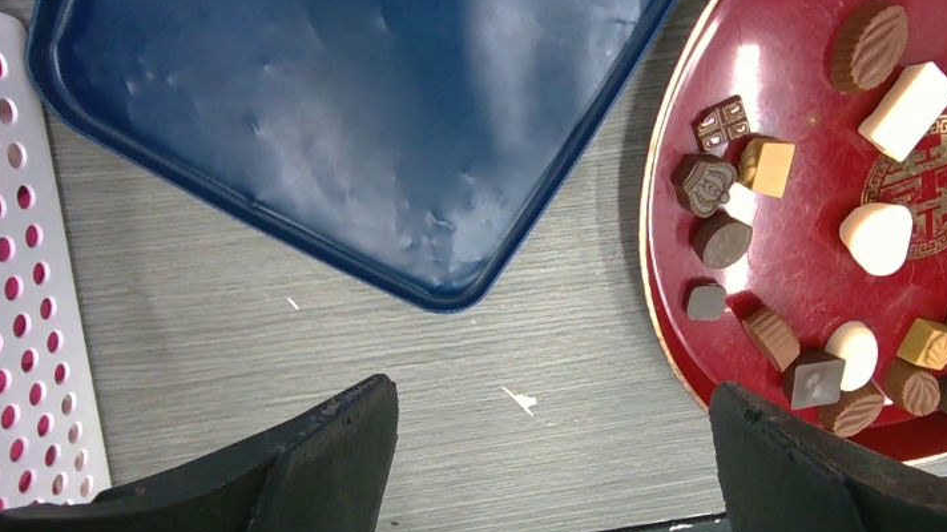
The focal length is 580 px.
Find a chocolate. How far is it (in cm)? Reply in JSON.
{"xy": [704, 178], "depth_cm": 24.7}
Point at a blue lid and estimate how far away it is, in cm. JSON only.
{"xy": [375, 121], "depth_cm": 23.4}
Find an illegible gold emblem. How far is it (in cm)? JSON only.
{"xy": [943, 181], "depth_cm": 27.8}
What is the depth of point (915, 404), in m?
0.318
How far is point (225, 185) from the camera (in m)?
0.236
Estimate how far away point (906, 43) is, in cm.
24.8
